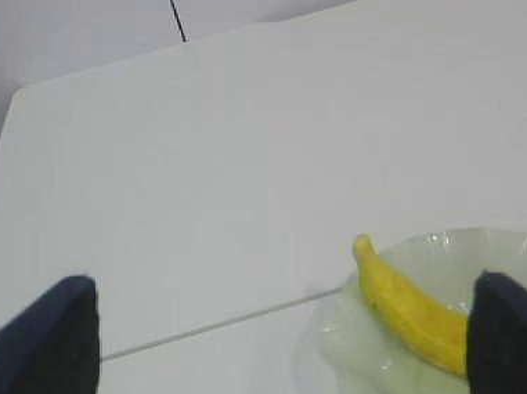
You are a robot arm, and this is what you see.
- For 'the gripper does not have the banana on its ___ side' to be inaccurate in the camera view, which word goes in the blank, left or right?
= right
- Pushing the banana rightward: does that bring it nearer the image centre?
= no
